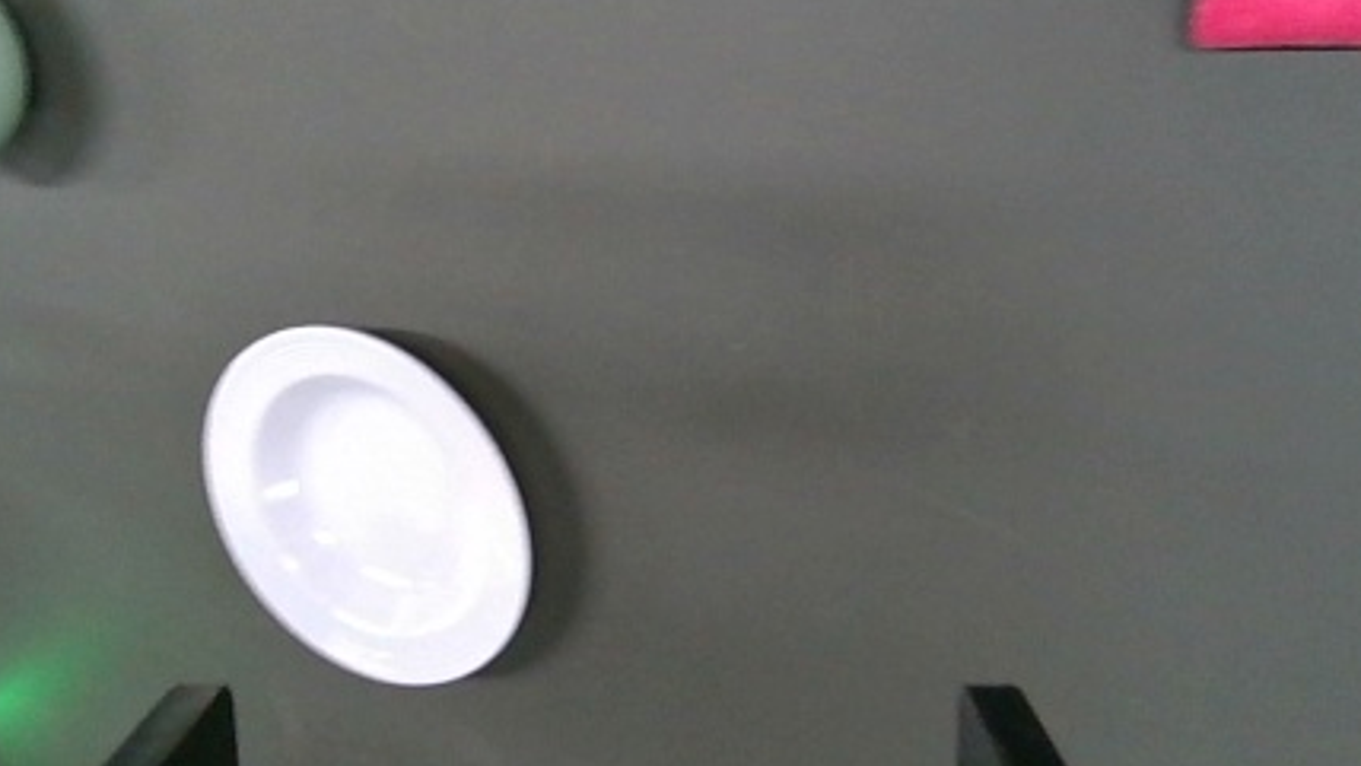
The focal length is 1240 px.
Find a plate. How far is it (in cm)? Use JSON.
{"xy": [367, 503], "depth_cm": 71.5}
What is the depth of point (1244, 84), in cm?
46.7
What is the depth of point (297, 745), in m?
0.824
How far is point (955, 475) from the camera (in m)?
0.564
